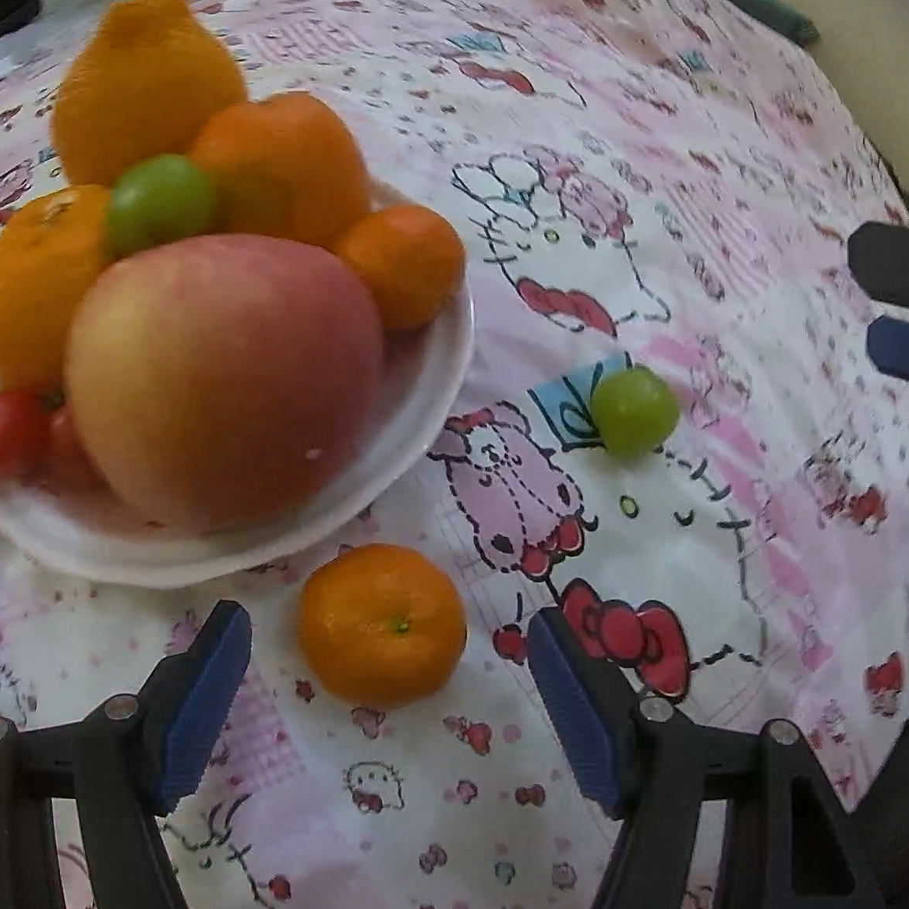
Question: From this photo, how wide is the small mandarin (cm)? Digits only.
Answer: 4.3

Question: Tell me the distance from the camera to the green fruit. Measure in cm. Digits only.
Answer: 10.1

Question: The small mandarin — depth (cm)? Digits only.
Answer: 11.1

Question: Which one is less deep in the scene, the white plate or the apple?
Answer: apple

